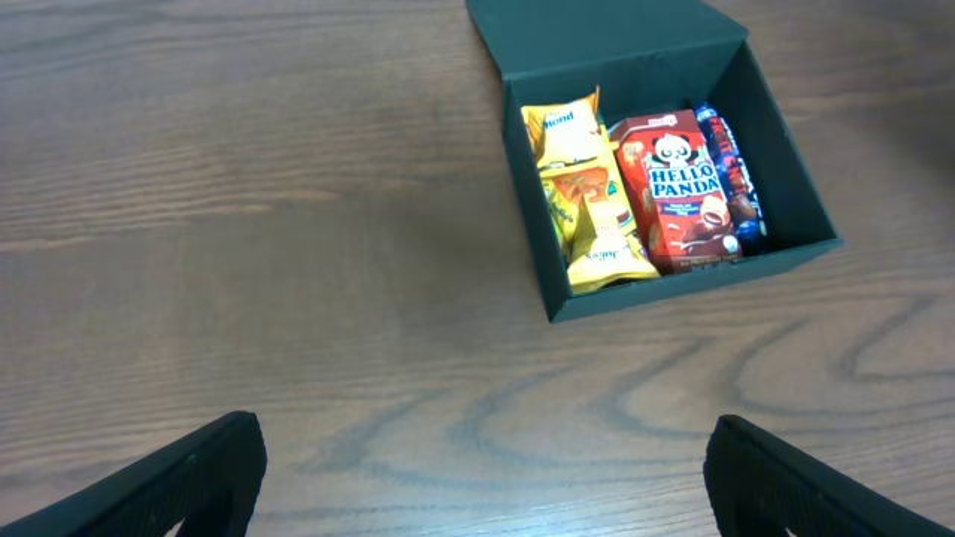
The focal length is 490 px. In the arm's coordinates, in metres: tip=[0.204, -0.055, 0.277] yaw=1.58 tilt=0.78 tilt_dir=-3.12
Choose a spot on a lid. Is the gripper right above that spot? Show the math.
Lid: pixel (545, 35)
Spot straight below the gripper: (480, 434)
Gap right in the picture ≈ 0.050 m
Gap up in the picture ≈ 0.319 m
Picture right, in the arm's axes = (cos(yaw), sin(yaw)) = (cos(1.58), sin(1.58)) = (-0.009, 1.000)
Picture up, in the arm's axes = (-sin(yaw), cos(yaw)) = (-1.000, -0.009)
Move = gap right × picture right + gap up × picture up = 0.050 × (-0.009, 1.000) + 0.319 × (-1.000, -0.009) = (-0.319, 0.047) m
New position = tip + move = (0.204, -0.055) + (-0.319, 0.047) = (-0.115, -0.008) m
Length of the move = √((-0.319)² + 0.047²) = 0.322 m
Lined up (within 0.02 m)? 0.322 ≥ 0.02, so no
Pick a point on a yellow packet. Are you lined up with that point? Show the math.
Yellow packet: pixel (569, 142)
Spot straight below the gripper: (480, 434)
Gap right in the picture ≈ 0.066 m
Gap up in the picture ≈ 0.215 m
Picture right, in the arm's axes = (cos(yaw), sin(yaw)) = (cos(1.58), sin(1.58)) = (-0.009, 1.000)
Picture up, in the arm's axes = (-sin(yaw), cos(yaw)) = (-1.000, -0.009)
Move = gap right × picture right + gap up × picture up = 0.066 × (-0.009, 1.000) + 0.215 × (-1.000, -0.009) = (-0.216, 0.064) m
New position = tip + move = (0.204, -0.055) + (-0.216, 0.064) = (-0.012, 0.009) m
Length of the move = √((-0.216)² + 0.064²) = 0.225 m
Lined up (within 0.02 m)? 0.225 ≥ 0.02, so no
